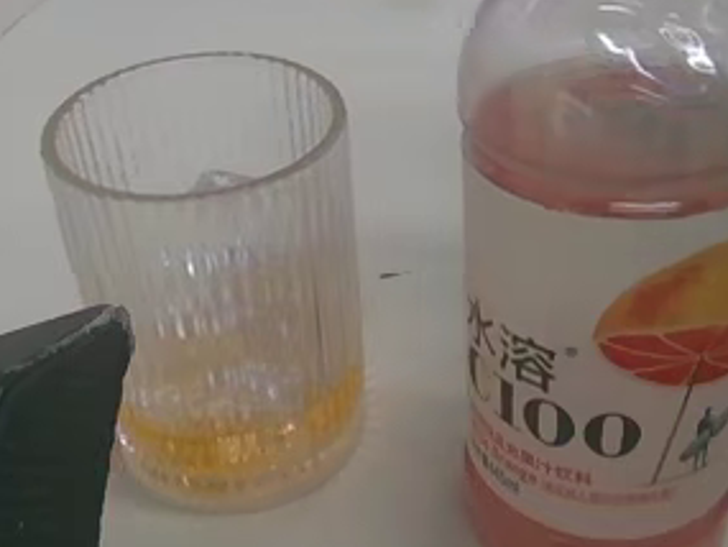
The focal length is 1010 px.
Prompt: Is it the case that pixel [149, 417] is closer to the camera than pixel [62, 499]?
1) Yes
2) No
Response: 2) No

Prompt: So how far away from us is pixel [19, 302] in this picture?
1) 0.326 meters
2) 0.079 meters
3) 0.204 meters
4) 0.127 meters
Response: 1) 0.326 meters

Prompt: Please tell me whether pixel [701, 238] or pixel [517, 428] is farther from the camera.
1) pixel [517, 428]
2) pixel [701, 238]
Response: 1) pixel [517, 428]

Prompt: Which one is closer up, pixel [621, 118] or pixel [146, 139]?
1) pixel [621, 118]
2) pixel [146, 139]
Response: 1) pixel [621, 118]

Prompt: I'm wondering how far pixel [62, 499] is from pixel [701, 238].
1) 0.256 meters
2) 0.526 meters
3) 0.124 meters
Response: 3) 0.124 meters

